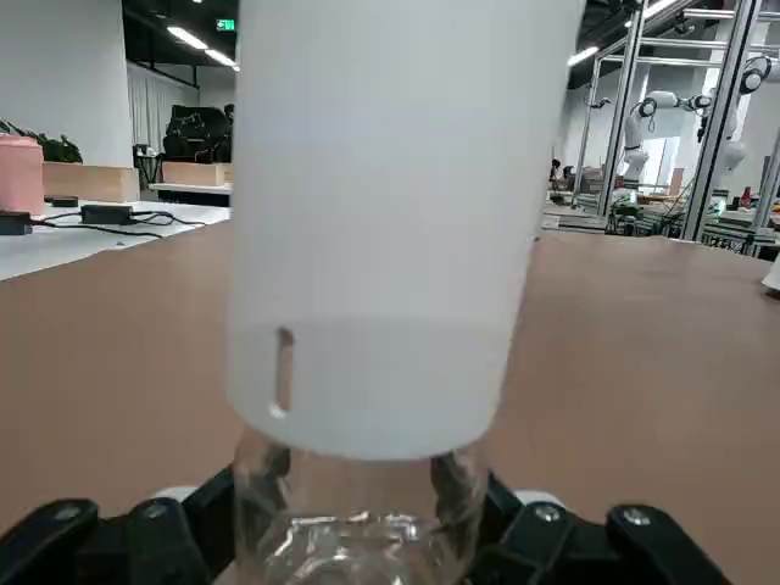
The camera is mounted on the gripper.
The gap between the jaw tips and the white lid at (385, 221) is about 98 mm.
